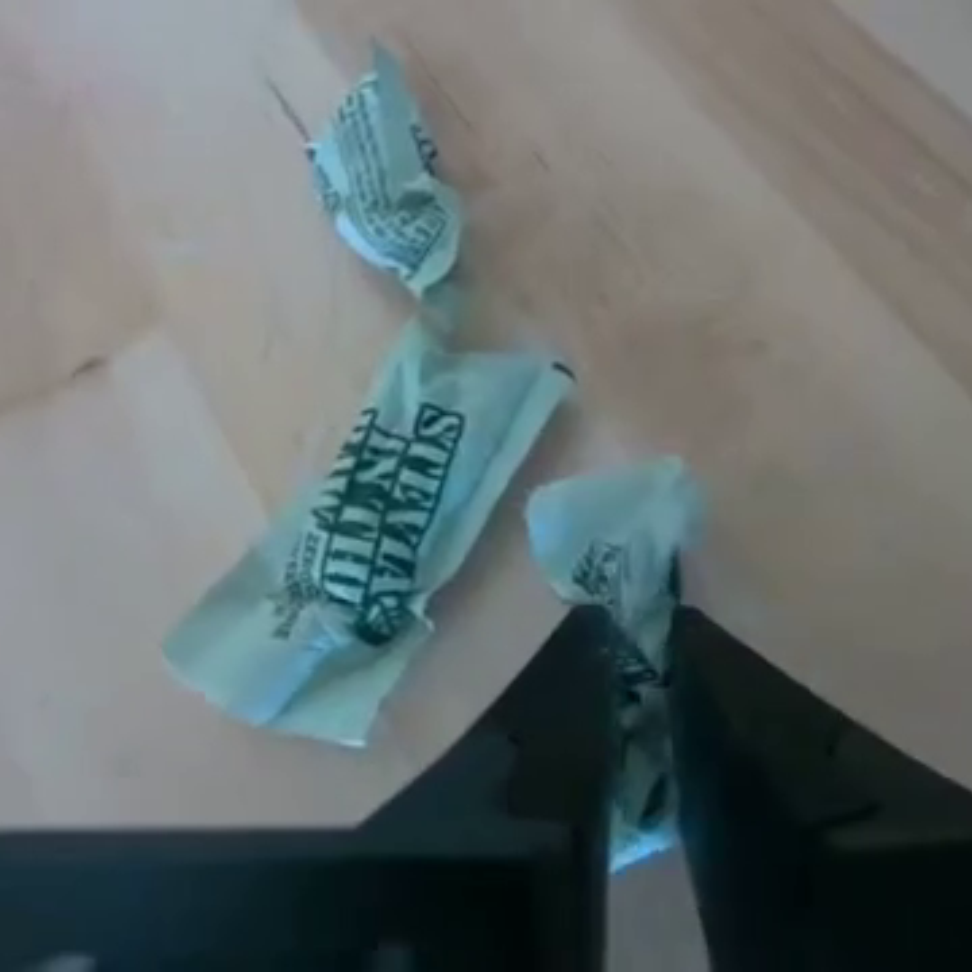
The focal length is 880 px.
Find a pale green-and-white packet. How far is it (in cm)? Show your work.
Position in the image: (295, 643)
Endpoints: (246, 720), (471, 355)
Size in the image = sqrt((471 - 246)**2 + (720 - 355)**2) = 429 px
True size ~ 5.5 cm
Distance from the camera = focal length * true size / size in the image = 880 * 5.5 / 429 = 11.3 cm
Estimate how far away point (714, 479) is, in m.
0.118
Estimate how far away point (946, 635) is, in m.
0.110
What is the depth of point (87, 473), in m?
0.124
